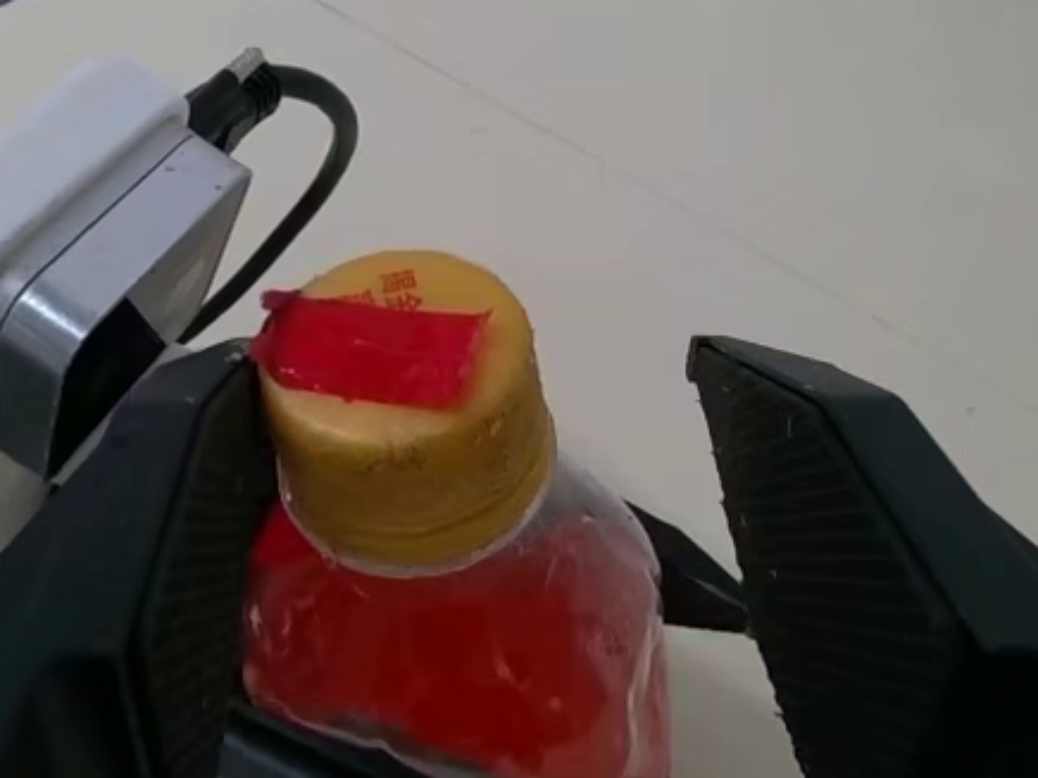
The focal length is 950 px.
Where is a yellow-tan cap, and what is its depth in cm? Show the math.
Pixel: (415, 479)
Opposite edges: (274, 437), (539, 382)
Size in the image = sqrt((539 - 274)^2 + (437 - 382)^2) = 271 px
True size: about 2.6 cm
Depth = focal length * true size / size in the image = 950 * 2.6 / 271 = 9.1 cm
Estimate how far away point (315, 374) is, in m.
0.092
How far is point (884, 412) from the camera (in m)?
0.075
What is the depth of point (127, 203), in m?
0.124
